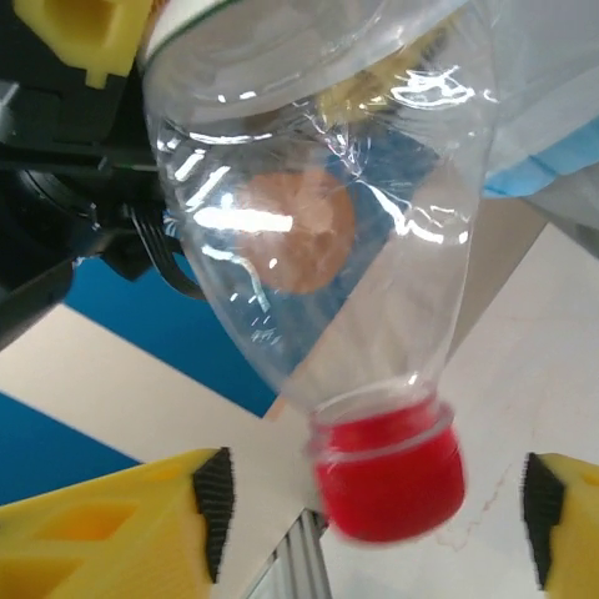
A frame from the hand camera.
depth of the red cap at (388, 481) (centimeters): 9.4
the red cap at (388, 481) lateral offset (centimeters; positive means right): +0.2
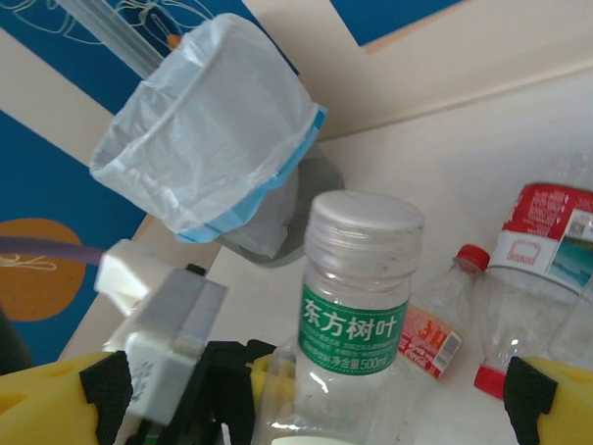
depth of the green-labelled bottle at (358, 323) (centimeters): 12.8
the small red-capped bottle at (441, 328) lateral offset (centimeters; count right as positive): +10.9
